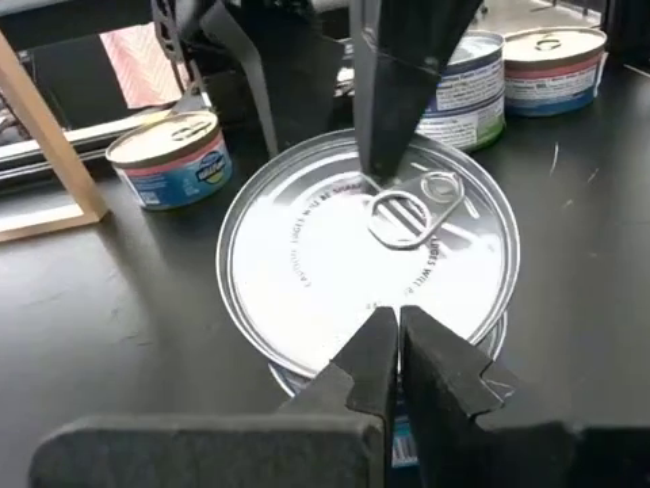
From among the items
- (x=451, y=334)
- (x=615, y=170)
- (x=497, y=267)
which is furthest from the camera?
(x=615, y=170)

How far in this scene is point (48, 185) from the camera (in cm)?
42.3

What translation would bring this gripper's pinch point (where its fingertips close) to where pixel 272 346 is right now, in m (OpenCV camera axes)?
(-0.032, 0.006, 0.004)

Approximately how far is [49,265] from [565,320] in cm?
31.6

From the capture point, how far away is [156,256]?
28.6cm

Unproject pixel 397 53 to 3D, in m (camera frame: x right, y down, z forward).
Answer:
(0.021, -0.054, 0.123)

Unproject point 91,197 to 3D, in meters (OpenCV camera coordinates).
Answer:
(-0.175, -0.035, 0.343)

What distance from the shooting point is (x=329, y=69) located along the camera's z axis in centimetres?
19.0

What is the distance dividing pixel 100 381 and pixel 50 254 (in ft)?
0.500

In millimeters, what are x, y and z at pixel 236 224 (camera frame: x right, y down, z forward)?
(-26, -6, 134)

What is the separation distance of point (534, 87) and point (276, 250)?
0.274 meters

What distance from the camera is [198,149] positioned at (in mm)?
324

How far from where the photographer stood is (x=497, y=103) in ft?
0.967

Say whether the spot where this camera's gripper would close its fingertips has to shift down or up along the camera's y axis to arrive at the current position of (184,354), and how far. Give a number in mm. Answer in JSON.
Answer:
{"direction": "down", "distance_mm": 32}

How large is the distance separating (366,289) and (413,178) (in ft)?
0.132

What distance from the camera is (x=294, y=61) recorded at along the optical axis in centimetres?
18.1

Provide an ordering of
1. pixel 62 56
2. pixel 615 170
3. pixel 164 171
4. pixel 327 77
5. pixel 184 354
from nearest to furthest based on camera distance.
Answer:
pixel 327 77
pixel 184 354
pixel 615 170
pixel 164 171
pixel 62 56

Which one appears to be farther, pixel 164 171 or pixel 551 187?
pixel 164 171

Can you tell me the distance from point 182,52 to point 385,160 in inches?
11.76

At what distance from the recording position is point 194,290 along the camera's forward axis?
25.0 cm

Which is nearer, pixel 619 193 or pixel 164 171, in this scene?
pixel 619 193

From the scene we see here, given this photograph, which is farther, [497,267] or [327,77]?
[327,77]

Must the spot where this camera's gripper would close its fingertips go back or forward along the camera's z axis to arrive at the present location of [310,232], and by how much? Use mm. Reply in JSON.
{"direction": "forward", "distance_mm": 22}

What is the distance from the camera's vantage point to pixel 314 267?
0.406 feet

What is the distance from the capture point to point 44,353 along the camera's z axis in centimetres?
23.6

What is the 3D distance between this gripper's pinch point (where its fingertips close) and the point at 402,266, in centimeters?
1.9

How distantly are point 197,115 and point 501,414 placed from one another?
35.6 centimetres
